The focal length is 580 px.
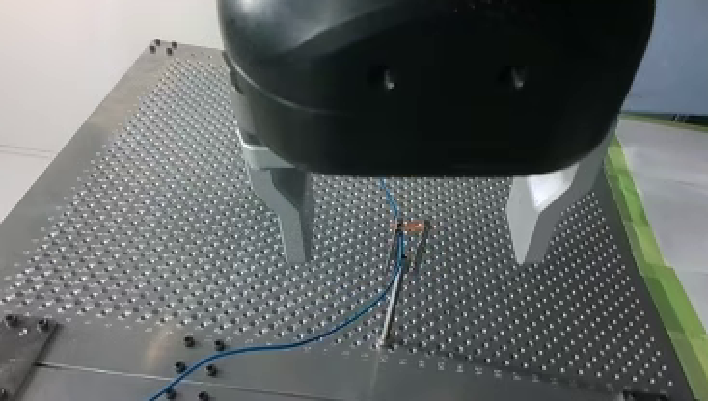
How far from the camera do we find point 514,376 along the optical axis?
599 millimetres

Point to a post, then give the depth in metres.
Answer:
(394,295), 0.588 metres

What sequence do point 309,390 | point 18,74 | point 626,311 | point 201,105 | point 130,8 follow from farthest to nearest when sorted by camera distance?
point 18,74, point 130,8, point 201,105, point 626,311, point 309,390

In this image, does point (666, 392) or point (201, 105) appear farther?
point (201, 105)

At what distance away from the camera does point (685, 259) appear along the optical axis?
31.11 inches

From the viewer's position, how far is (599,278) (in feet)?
2.415

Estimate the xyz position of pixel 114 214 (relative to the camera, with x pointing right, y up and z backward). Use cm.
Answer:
(-29.1, -1.8, -72.5)

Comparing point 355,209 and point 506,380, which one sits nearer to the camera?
point 506,380

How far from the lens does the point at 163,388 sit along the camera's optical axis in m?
0.543

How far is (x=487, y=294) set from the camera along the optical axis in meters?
0.690

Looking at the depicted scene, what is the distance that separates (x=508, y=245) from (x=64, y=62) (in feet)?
4.662

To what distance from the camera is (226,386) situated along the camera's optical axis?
55.3 centimetres

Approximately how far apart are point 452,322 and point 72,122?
153.2cm

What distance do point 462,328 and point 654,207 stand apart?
0.435m

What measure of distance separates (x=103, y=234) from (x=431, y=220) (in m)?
0.409

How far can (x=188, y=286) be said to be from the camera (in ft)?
2.121

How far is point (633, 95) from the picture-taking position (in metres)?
1.159

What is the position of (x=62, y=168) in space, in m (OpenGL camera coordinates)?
(-0.381, 0.041, -0.783)
